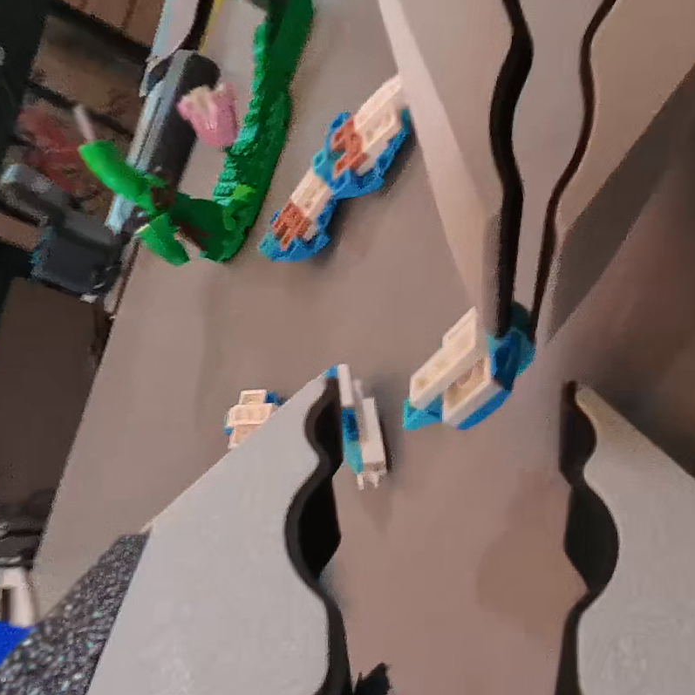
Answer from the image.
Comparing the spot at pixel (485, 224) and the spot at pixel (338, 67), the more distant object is the spot at pixel (338, 67).
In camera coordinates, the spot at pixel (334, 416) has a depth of 0.125 meters.
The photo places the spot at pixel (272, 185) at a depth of 0.379 meters.
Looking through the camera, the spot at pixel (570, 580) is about 0.138 meters away.
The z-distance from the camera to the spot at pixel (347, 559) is 0.212 meters.
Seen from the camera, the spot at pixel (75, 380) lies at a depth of 0.691 meters.
